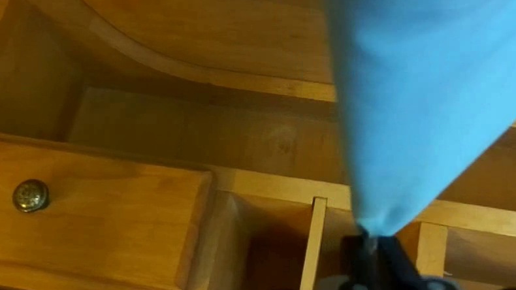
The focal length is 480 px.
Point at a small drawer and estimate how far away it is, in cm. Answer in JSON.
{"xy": [112, 232], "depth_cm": 29.3}
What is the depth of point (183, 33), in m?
0.396
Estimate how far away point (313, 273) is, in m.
0.311
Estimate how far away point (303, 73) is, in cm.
42.0
